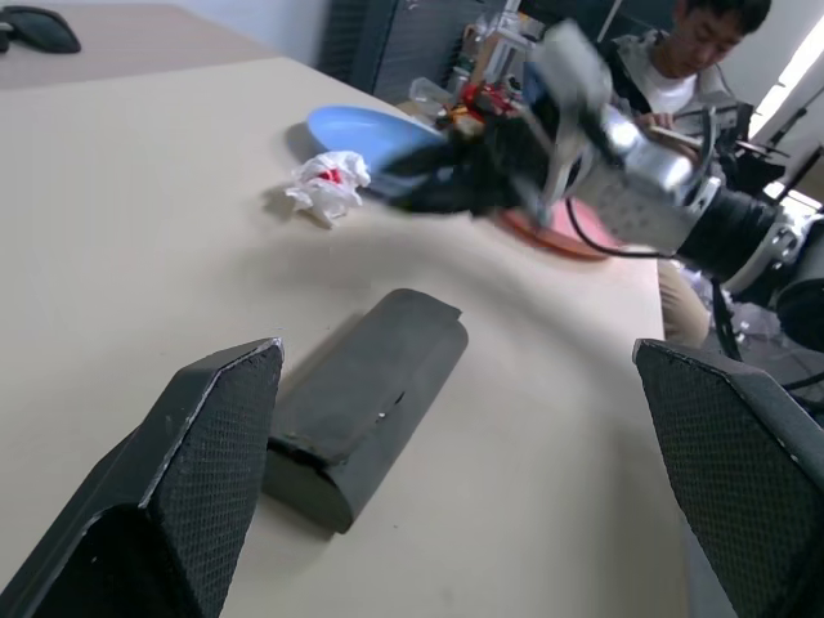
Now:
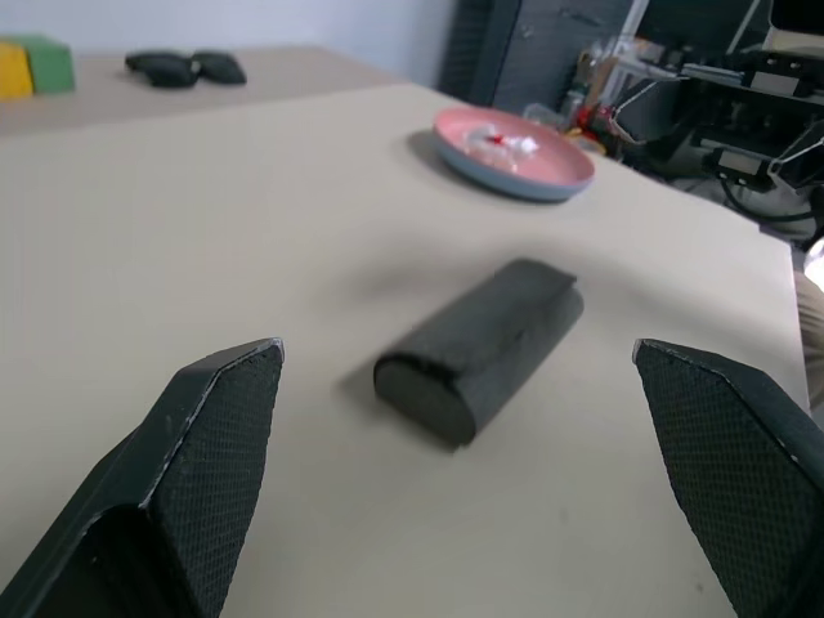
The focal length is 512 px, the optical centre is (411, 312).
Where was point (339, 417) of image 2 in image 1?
hidden
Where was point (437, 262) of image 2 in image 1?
[310, 283]
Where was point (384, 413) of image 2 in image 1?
hidden
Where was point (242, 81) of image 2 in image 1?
[74, 49]
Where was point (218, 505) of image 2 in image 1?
on the gripper
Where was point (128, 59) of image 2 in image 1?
out of view
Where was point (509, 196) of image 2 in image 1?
[391, 195]
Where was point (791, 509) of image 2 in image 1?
on the gripper
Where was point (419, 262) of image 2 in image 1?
[289, 285]
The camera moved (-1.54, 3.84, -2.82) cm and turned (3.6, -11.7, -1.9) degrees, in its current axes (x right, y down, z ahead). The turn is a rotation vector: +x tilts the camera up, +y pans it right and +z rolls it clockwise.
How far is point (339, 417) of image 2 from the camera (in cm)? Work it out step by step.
Match in image 1: hidden, so can't triangulate
Depth: about 23.8 cm
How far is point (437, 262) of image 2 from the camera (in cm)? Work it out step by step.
Match in image 1: (310, 283)
Lens distortion: small
Without the rotation = (310, 283) rotated by (-3.6, 11.7, 1.9) degrees = (416, 314)
Disparity in y = 314 - 262 = 52 px
Pixels from centre = 314 - 312 = 2 px
Depth = (focal length * move down - pixels from centre * move ahead) / disparity = (512 * 3.84 - 2 * (-2.82)) / 52 = (1966.08 - (-5.64)) / 52 = 1971.72 / 52 = 37.9 cm
